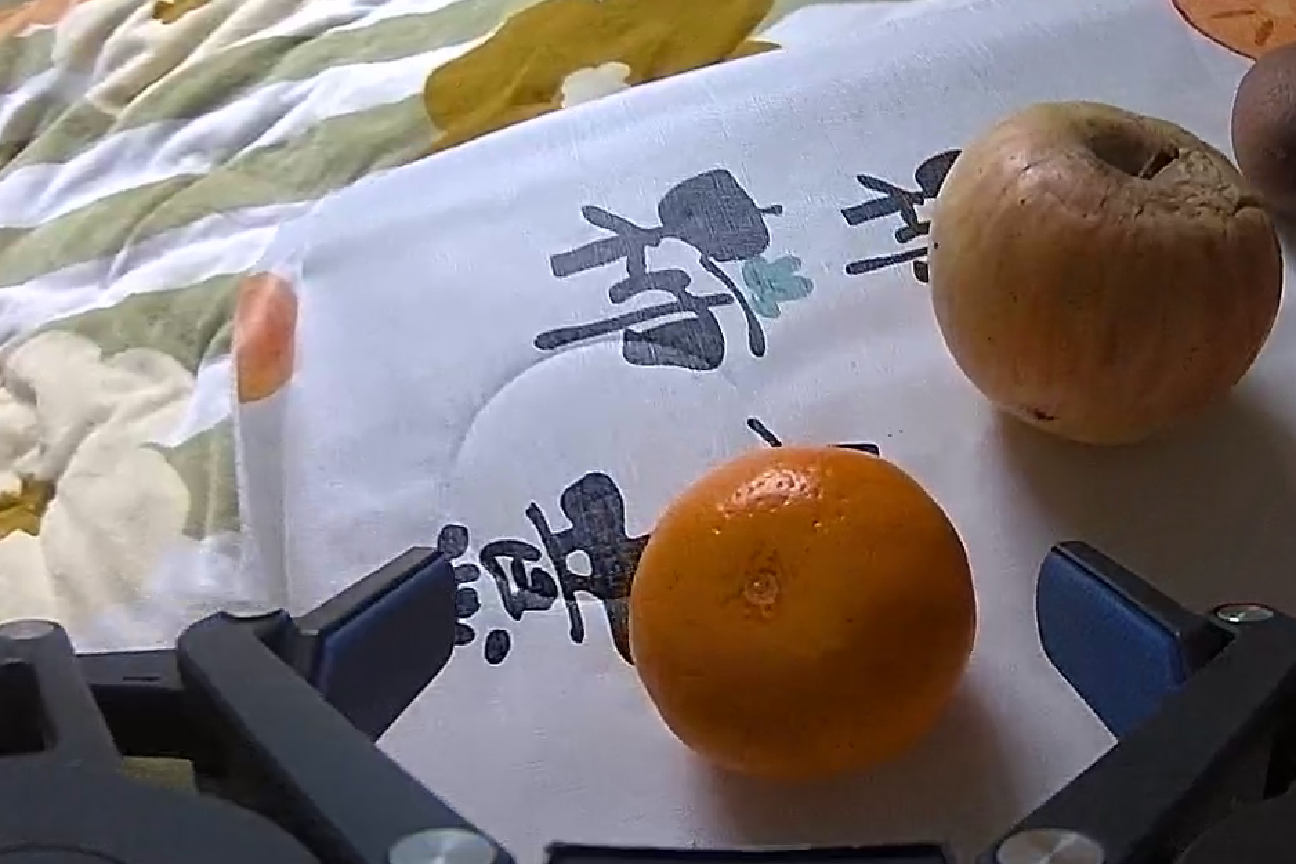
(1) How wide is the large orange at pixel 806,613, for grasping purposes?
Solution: 5.8 cm
